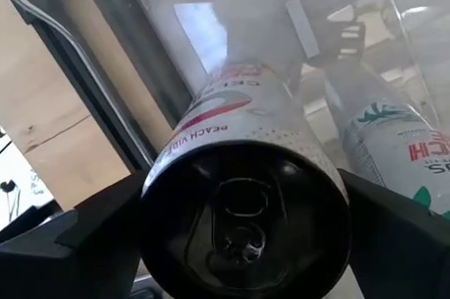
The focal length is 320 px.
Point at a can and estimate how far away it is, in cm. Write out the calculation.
Location: (245, 241)
Edge pixels: (145, 184), (342, 183)
Span in pixels = sqrt((342 - 145)**2 + (184 - 183)**2) = 197 px
True span ~ 4.9 cm
Depth = focal length * true span / span in pixels = 320 * 4.9 / 197 = 8.0 cm
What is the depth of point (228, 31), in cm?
23.2
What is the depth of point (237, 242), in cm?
8.4
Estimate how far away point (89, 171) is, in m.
0.302
